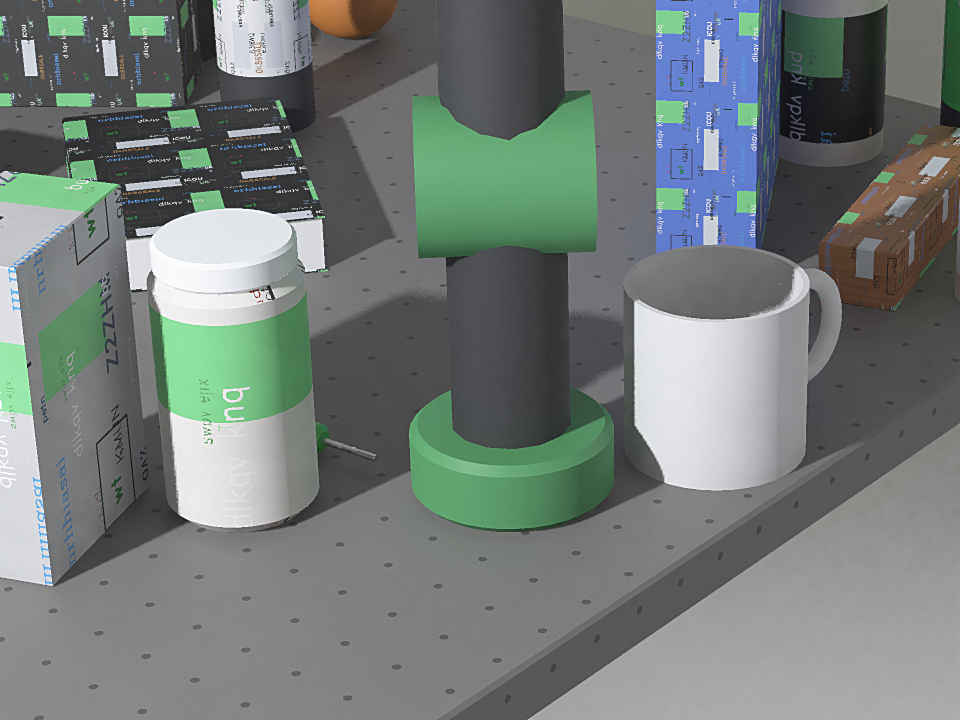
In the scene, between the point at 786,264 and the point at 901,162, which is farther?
the point at 901,162

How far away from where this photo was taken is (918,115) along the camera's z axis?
5.633ft

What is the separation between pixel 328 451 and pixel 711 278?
206 mm

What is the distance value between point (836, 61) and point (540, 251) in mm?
454

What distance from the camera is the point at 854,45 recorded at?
161.3 cm

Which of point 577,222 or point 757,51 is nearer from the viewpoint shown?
point 577,222

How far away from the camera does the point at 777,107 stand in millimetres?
1623

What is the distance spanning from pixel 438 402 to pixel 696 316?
139mm

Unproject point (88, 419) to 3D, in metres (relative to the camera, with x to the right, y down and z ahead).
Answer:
(-0.178, 0.027, 1.241)

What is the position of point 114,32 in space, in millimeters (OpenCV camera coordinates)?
(-235, -211, 1751)

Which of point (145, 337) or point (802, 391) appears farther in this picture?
point (145, 337)

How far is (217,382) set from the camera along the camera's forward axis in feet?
4.027

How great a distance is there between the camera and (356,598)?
47.71 inches

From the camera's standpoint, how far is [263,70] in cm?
169.9

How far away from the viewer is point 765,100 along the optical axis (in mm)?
1513

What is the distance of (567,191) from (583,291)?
303mm

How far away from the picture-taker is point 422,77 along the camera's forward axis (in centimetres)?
180.6

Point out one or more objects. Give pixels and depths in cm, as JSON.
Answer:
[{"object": "box", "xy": [64, 373], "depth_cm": 121.3}]
